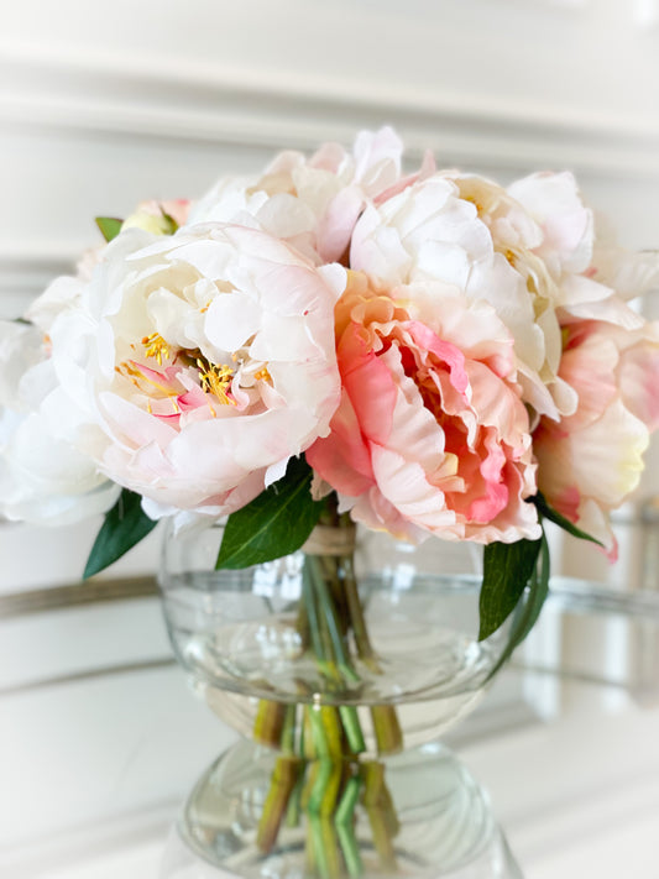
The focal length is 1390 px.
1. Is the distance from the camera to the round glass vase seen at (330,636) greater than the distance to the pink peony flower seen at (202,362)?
yep
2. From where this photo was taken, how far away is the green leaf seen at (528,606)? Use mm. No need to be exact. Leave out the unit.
624
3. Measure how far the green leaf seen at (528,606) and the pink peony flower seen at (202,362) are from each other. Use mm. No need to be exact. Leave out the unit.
196
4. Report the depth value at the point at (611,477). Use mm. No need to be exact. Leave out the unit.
565
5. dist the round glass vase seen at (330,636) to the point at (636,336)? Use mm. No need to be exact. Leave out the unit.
191
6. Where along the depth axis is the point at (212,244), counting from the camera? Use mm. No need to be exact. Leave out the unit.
505
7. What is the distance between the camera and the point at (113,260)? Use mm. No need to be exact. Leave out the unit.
526
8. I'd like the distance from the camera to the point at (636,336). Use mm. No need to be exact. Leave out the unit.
565
